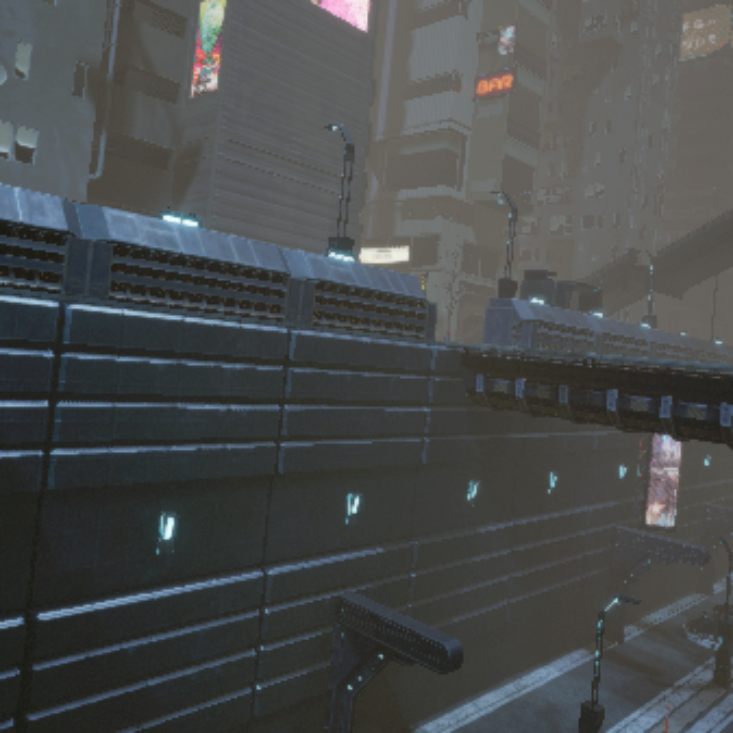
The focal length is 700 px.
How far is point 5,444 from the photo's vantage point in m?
12.0

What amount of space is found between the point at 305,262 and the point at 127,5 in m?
18.6

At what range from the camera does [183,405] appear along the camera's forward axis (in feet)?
49.1

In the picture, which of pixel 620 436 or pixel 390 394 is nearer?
pixel 390 394

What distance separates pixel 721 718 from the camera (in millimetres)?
27289

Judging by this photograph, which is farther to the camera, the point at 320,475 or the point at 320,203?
the point at 320,203

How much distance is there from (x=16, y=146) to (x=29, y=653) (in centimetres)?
1810

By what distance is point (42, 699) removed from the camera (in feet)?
42.9

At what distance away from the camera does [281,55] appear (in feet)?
99.2

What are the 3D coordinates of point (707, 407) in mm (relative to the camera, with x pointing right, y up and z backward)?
(8202, -927, -18649)

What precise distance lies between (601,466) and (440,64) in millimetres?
36968

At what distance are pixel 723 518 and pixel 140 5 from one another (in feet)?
131

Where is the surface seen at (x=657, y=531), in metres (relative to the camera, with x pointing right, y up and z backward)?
(14.05, -8.02, -37.65)

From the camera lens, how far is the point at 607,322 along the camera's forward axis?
1310 inches

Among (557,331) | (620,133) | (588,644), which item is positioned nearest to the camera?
(557,331)

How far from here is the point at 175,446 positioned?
14912mm

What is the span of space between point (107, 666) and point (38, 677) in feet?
4.96

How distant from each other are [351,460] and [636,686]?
1694 cm

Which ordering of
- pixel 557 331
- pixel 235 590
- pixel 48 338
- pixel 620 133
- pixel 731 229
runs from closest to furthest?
pixel 48 338 < pixel 235 590 < pixel 557 331 < pixel 731 229 < pixel 620 133

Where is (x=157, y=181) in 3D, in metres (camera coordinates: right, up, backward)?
(-9.33, 8.23, -29.36)

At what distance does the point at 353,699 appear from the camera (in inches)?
756

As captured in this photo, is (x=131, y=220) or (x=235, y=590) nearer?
(x=131, y=220)

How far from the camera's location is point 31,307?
12071 millimetres
